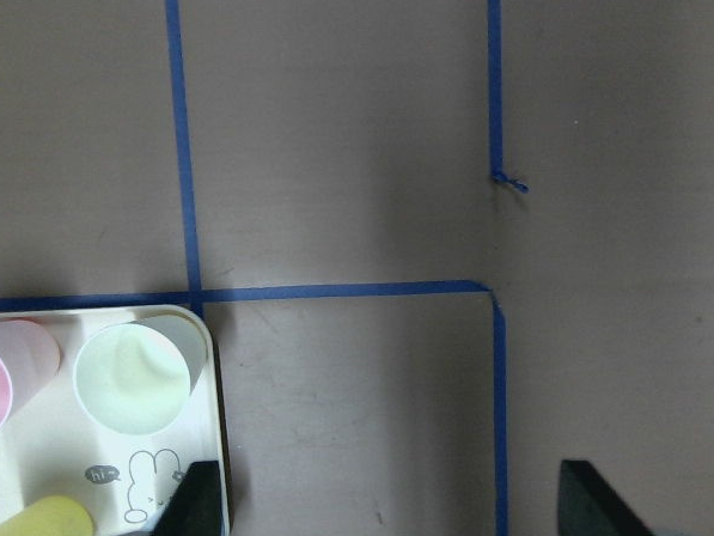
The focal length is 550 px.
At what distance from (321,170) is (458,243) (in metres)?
0.121

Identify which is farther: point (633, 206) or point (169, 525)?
point (633, 206)

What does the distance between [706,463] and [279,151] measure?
1.416ft

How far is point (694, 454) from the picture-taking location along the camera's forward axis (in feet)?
1.502

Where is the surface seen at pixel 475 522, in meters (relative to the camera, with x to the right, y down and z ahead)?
(0.099, 0.213, 0.463)

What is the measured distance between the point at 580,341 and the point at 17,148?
0.465 metres

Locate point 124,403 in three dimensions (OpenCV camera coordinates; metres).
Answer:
(-0.171, 0.100, 0.405)

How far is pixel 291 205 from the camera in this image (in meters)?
0.430

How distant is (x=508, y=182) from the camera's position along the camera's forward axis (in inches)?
16.77

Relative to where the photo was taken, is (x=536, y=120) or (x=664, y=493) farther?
(x=664, y=493)

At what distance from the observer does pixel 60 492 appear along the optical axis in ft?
1.495

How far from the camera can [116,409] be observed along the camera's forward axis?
0.390m

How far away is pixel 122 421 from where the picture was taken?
1.250 feet

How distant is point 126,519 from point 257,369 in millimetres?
172

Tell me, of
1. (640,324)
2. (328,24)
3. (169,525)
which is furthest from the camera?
(640,324)

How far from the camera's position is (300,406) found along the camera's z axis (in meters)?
0.450

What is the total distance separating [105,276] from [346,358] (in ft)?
0.659

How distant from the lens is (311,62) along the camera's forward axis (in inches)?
16.44

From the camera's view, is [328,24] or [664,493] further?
[664,493]

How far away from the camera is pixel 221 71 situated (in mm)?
418

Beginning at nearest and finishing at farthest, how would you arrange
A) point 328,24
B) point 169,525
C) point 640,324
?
point 169,525 < point 328,24 < point 640,324

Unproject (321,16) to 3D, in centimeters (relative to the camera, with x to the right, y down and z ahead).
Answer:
(-2.7, -18.7, 41.4)

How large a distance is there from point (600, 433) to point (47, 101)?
50.9cm
